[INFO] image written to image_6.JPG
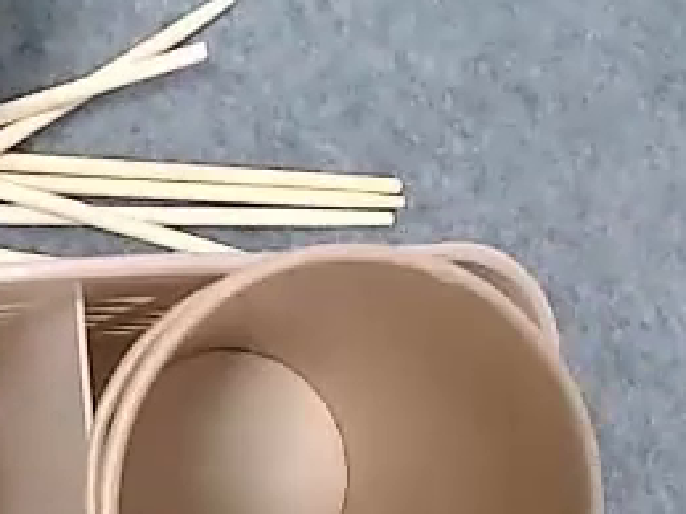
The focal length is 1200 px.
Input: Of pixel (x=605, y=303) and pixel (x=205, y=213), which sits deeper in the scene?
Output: Pixel (x=605, y=303).
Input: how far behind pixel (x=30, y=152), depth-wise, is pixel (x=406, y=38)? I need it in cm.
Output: 7.1cm, approximately.
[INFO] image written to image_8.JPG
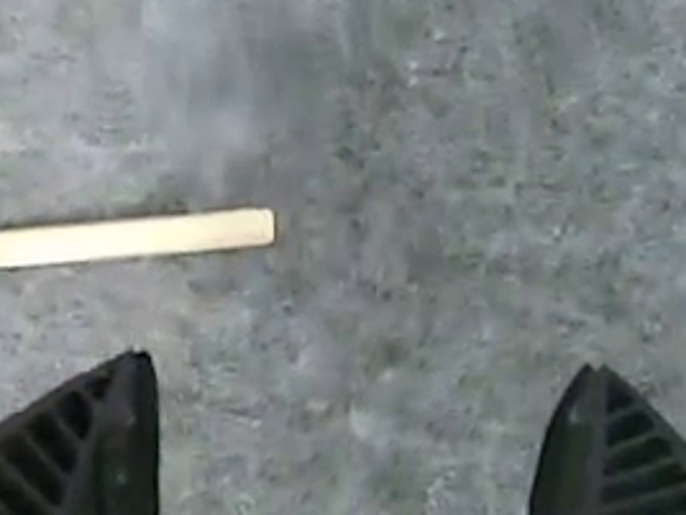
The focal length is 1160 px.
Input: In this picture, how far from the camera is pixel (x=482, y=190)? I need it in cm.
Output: Roughly 17.4cm from the viewpoint.
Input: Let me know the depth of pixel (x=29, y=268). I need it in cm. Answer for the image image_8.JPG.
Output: Close to 17.0cm.
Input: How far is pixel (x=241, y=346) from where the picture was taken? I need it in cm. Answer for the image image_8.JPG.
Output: Maybe 17.3cm.
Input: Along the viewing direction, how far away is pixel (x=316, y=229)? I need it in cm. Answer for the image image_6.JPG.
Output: Somewhere near 39.3cm.
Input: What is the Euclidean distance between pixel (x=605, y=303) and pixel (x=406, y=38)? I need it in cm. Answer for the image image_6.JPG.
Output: 11.4cm or so.
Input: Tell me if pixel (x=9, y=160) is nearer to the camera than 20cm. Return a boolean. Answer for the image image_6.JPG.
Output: false
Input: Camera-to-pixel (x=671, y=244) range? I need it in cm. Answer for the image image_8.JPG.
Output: The camera is 17.7cm from pixel (x=671, y=244).
